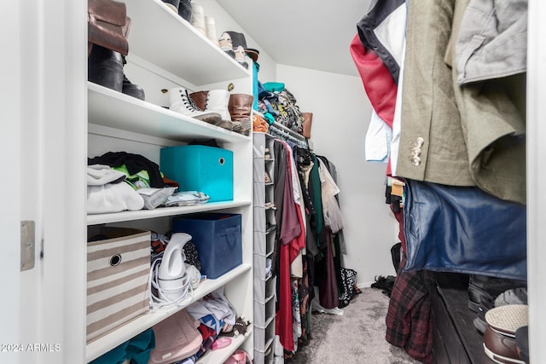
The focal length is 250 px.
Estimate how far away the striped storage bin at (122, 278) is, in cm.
75.2
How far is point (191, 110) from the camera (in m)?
1.045
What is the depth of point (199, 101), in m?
1.201
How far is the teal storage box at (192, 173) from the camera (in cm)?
116.8
